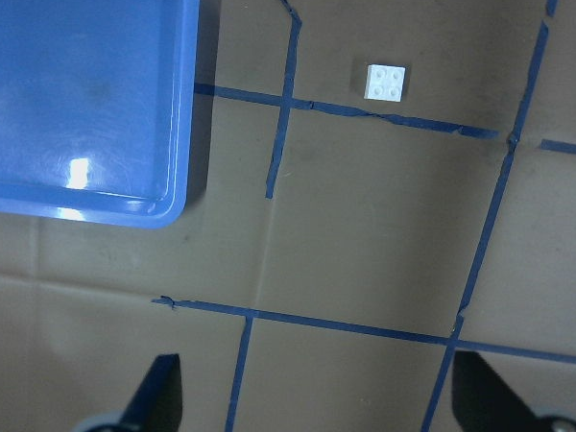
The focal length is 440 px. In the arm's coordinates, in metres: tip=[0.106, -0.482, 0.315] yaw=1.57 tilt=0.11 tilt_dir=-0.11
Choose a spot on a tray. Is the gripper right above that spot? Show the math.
Tray: pixel (77, 96)
Where the gripper would land: (297, 195)
Gap right in the picture ≈ -0.219 m
Gap up in the picture ≈ 0.107 m
Picture right, in the arm's axes = (cos(yaw), sin(yaw)) = (cos(1.57), sin(1.57)) = (0.001, 1.000)
Picture up, in the arm's axes = (-sin(yaw), cos(yaw)) = (-1.000, 0.001)
Move = gap right × picture right + gap up × picture up = -0.219 × (0.001, 1.000) + 0.107 × (-1.000, 0.001) = (-0.107, -0.219) m
Goal = tip + move = (0.106, -0.482) + (-0.107, -0.219) = (-0.001, -0.701) m
Length of the move = √((-0.107)² + (-0.219)²) = 0.244 m
Lined up (within 0.02 m)? 0.244 ≥ 0.02, so no
